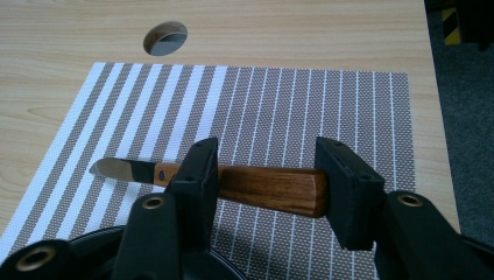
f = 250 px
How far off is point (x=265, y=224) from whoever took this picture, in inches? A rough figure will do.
7 in.
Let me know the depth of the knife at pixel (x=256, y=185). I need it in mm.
Estimated at 96 mm.
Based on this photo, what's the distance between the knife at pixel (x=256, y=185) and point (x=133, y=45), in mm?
roughly 246 mm
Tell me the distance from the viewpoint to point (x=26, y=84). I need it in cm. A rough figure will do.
I'd estimate 27 cm.
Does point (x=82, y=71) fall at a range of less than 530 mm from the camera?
Yes
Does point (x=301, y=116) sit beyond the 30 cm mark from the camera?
No
